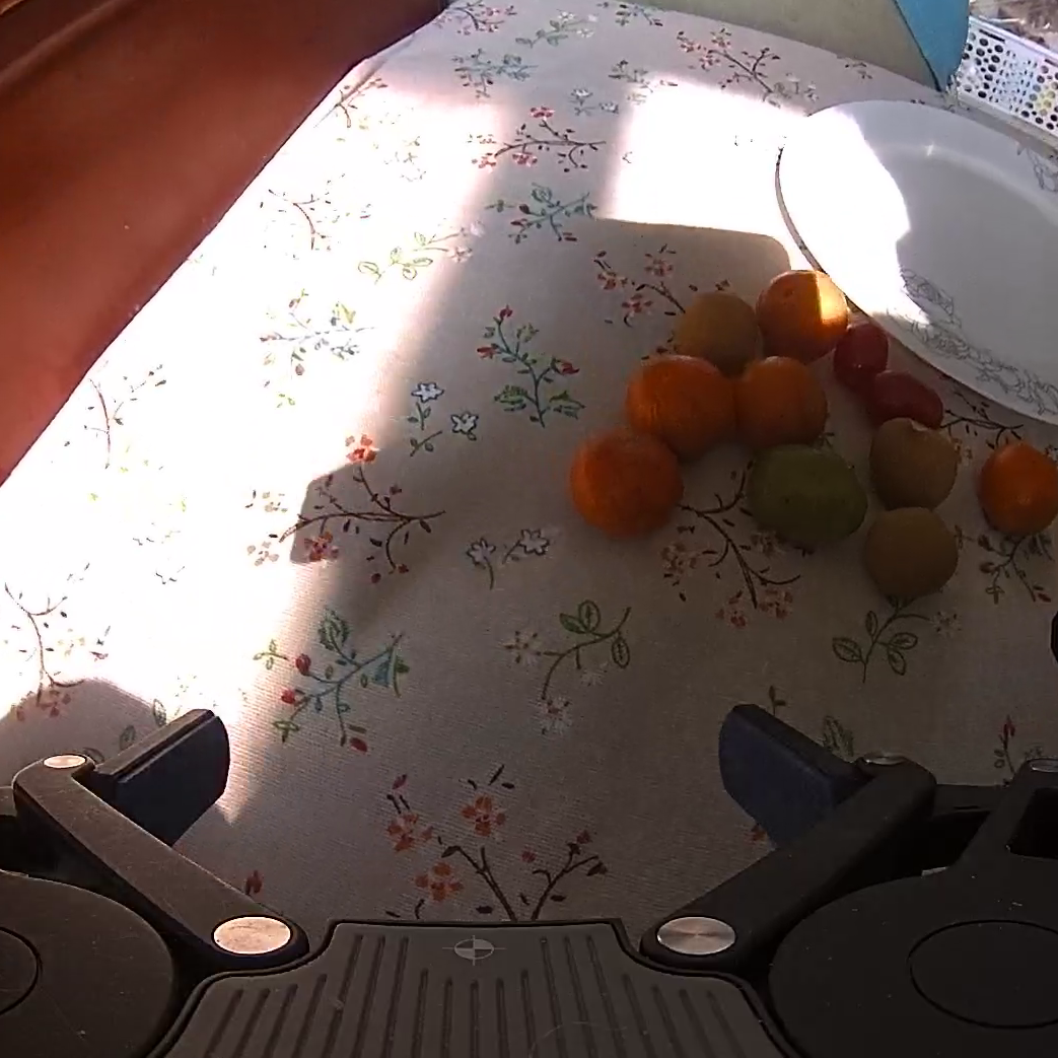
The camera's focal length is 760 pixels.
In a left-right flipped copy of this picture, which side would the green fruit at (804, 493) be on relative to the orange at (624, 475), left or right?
left

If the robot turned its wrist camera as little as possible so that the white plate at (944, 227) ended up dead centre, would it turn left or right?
right

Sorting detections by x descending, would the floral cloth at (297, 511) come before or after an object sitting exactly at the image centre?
after

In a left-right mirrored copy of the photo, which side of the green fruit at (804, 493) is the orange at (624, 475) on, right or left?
right

